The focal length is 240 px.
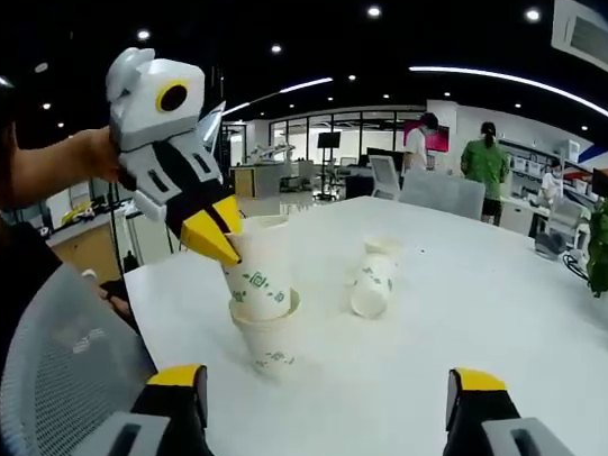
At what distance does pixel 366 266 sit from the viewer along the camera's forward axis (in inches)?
14.10

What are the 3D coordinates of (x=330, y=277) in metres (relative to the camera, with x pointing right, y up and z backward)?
(0.052, -0.097, -0.451)

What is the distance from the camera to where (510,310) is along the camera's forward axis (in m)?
0.298

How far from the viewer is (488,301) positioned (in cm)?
33.6

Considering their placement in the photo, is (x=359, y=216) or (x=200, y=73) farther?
(x=359, y=216)

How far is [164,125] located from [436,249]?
651 mm

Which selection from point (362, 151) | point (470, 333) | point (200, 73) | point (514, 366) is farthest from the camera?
point (362, 151)

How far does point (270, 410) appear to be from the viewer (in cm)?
18.6

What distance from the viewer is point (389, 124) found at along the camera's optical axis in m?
5.250

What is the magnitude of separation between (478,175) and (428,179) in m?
1.358

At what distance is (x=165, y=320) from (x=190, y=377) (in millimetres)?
312

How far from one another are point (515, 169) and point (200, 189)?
5.326 meters

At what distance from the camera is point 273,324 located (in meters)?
0.199

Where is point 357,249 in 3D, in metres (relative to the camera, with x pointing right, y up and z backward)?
(0.135, -0.054, -0.583)

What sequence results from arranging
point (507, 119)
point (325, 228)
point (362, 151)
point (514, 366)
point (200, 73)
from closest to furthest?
point (200, 73) → point (514, 366) → point (325, 228) → point (507, 119) → point (362, 151)

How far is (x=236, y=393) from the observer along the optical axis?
0.205 meters

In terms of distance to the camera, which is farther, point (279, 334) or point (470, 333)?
point (470, 333)

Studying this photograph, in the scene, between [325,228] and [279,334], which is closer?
[279,334]

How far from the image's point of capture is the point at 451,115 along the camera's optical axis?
403.8 cm

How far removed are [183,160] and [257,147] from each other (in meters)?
5.658

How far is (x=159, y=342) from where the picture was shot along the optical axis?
27.2 cm

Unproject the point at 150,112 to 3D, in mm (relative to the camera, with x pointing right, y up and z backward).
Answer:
(-114, 88, -133)

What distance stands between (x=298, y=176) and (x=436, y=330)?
544.0cm
